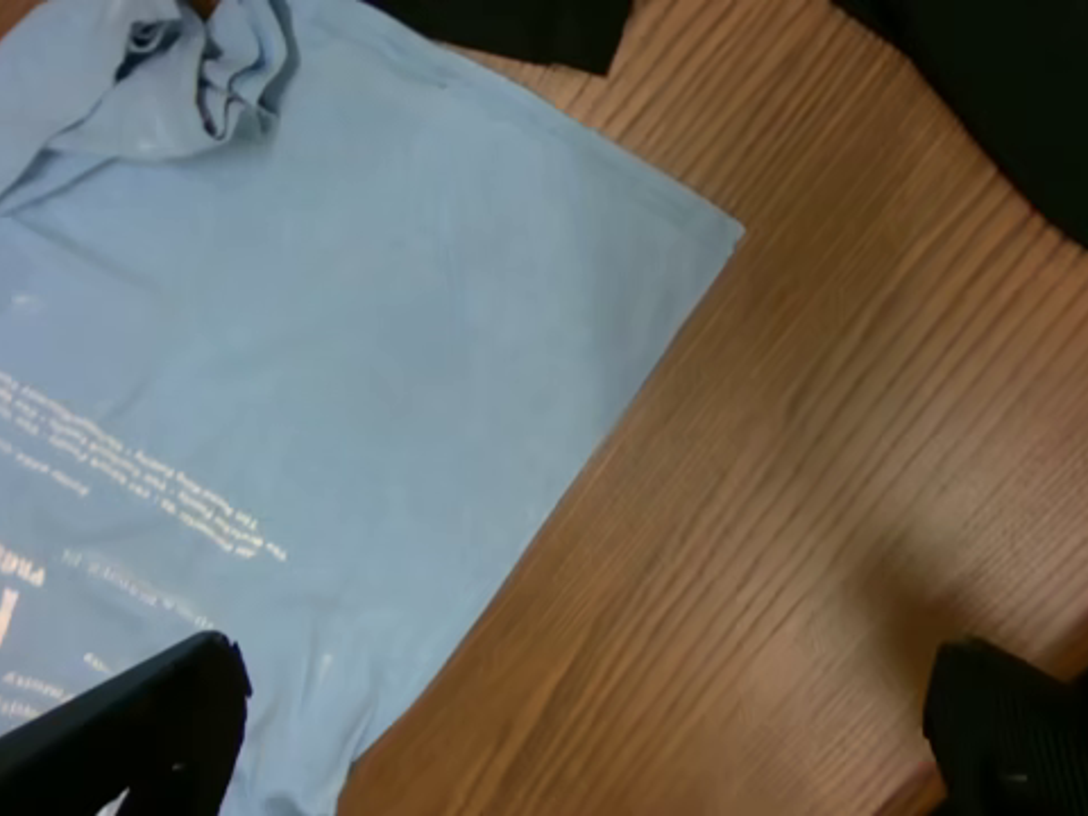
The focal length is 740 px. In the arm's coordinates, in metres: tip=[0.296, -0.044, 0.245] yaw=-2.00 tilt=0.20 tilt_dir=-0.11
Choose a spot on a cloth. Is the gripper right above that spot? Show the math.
Cloth: pixel (286, 286)
Spot straight below the gripper: (621, 349)
Offset right in the picture ≈ -0.159 m
Offset up in the picture ≈ 0.026 m
Picture right, in the arm's axes = (cos(yaw), sin(yaw)) = (cos(-2.00), sin(-2.00)) = (-0.416, -0.909)
Picture up, in the arm's axes = (-sin(yaw), cos(yaw)) = (0.909, -0.416)
Move = offset right × picture right + offset up × picture up = -0.159 × (-0.416, -0.909) + 0.026 × (0.909, -0.416) = (0.090, 0.134) m
Target = tip + move = (0.296, -0.044) + (0.090, 0.134) = (0.386, 0.090) m
Length of the move = √(0.090² + 0.134²) = 0.161 m
Lined up (within 0.02 m)? 0.161 ≥ 0.02, so no
